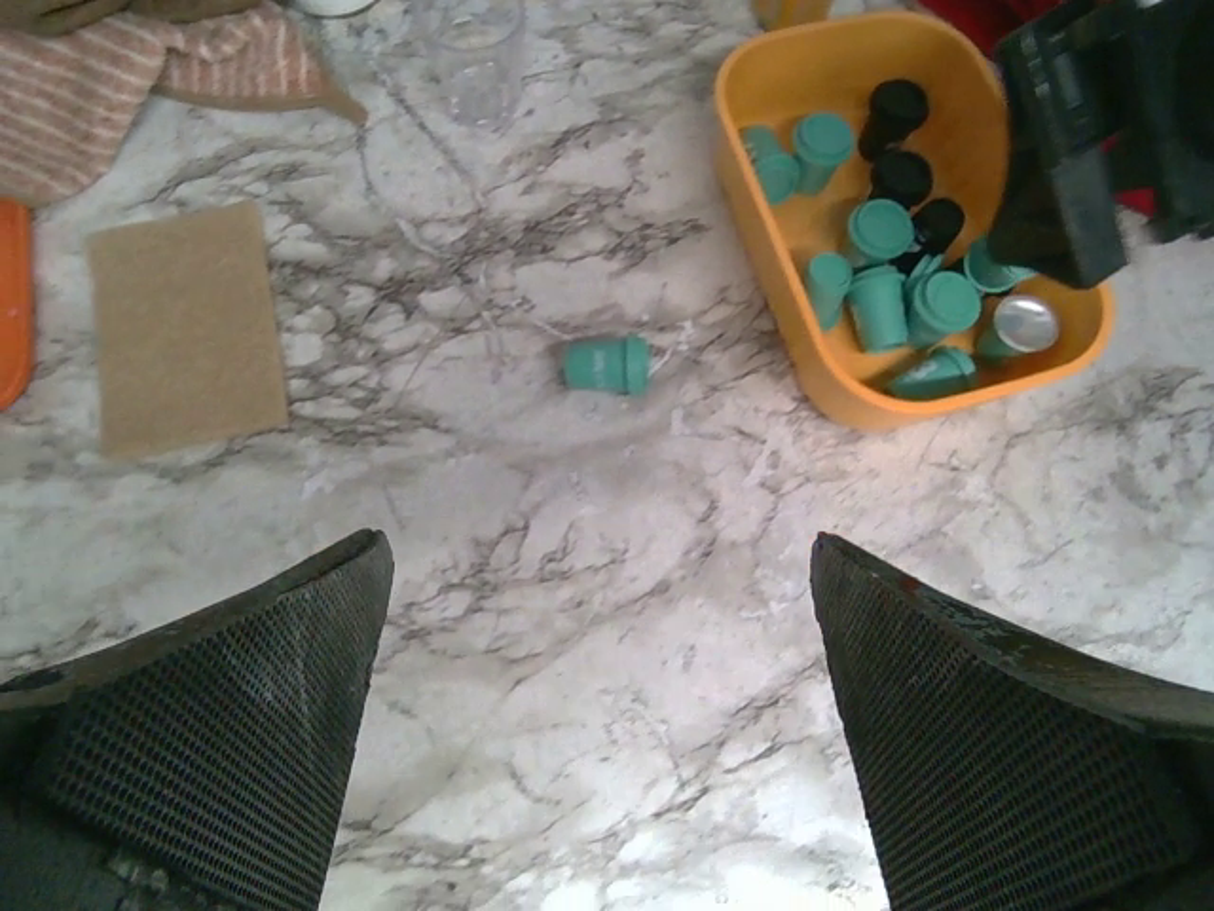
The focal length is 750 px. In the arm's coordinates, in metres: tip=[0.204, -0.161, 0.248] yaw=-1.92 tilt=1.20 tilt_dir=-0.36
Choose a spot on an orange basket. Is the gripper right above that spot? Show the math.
Orange basket: at (799, 71)
Going straight down, the gripper lands at: (576, 642)
Offset right in the picture ≈ 0.133 m
Offset up in the picture ≈ 0.337 m
Picture right, in the arm's axes = (cos(yaw), sin(yaw)) = (cos(-1.92), sin(-1.92)) = (-0.342, -0.940)
Picture up, in the arm's axes = (-sin(yaw), cos(yaw)) = (0.940, -0.342)
Move = offset right × picture right + offset up × picture up = 0.133 × (-0.342, -0.940) + 0.337 × (0.940, -0.342) = (0.271, -0.240) m
Target = tip + move = (0.204, -0.161) + (0.271, -0.240) = (0.475, -0.401) m
Distance to move = √(0.271² + (-0.240)²) = 0.362 m
Lined up (within 0.02 m)? 0.362 ≥ 0.02, so no
